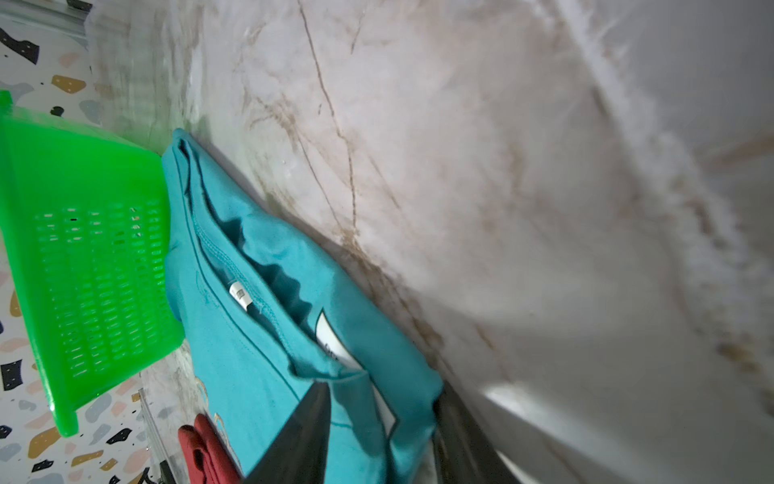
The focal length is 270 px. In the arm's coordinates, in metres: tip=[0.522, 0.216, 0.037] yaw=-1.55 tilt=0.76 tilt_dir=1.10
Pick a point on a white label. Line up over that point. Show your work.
White label: at (329, 341)
Going straight down, the gripper lands at: (383, 395)
Gap right in the image: about -0.023 m
Gap up in the image: about 0.013 m
Image right, in the arm's axes = (cos(yaw), sin(yaw)) = (cos(-1.55), sin(-1.55)) = (0.021, -1.000)
Image up, in the arm's axes = (-sin(yaw), cos(yaw)) = (1.000, 0.021)
Move = gap right * image right + gap up * image up = -0.023 * (0.021, -1.000) + 0.013 * (1.000, 0.021) = (0.013, 0.023) m
New position = tip + move = (0.522, 0.216) + (0.013, 0.023) = (0.535, 0.239) m
Length of the move = sqrt(0.013^2 + 0.023^2) = 0.026 m
Lined up before moving (within 0.02 m)? 0.026 >= 0.02, so no
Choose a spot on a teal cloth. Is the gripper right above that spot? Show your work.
Teal cloth: at (259, 357)
Going straight down, the gripper lands at: (383, 395)
Gap right in the image: about -0.082 m
Gap up in the image: about -0.015 m, after correcting for the viewing angle (in raw pixels, the point is above the landing spot)
Image right, in the arm's axes = (cos(yaw), sin(yaw)) = (cos(-1.55), sin(-1.55)) = (0.021, -1.000)
Image up, in the arm's axes = (-sin(yaw), cos(yaw)) = (1.000, 0.021)
Move = gap right * image right + gap up * image up = -0.082 * (0.021, -1.000) + (-0.015) * (1.000, 0.021) = (-0.017, 0.082) m
New position = tip + move = (0.522, 0.216) + (-0.017, 0.082) = (0.505, 0.298) m
Length of the move = sqrt((-0.017)^2 + 0.082^2) = 0.084 m
Lined up (within 0.02 m)? 0.084 >= 0.02, so no
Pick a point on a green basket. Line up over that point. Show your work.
Green basket: at (84, 207)
Going straight down, the gripper lands at: (383, 395)
Gap right in the image: about -0.239 m
Gap up in the image: about 0.058 m
Image right, in the arm's axes = (cos(yaw), sin(yaw)) = (cos(-1.55), sin(-1.55)) = (0.021, -1.000)
Image up, in the arm's axes = (-sin(yaw), cos(yaw)) = (1.000, 0.021)
Move = gap right * image right + gap up * image up = -0.239 * (0.021, -1.000) + 0.058 * (1.000, 0.021) = (0.053, 0.240) m
New position = tip + move = (0.522, 0.216) + (0.053, 0.240) = (0.575, 0.456) m
Length of the move = sqrt(0.053^2 + 0.240^2) = 0.246 m
Lined up before moving (within 0.02 m)? 0.246 >= 0.02, so no
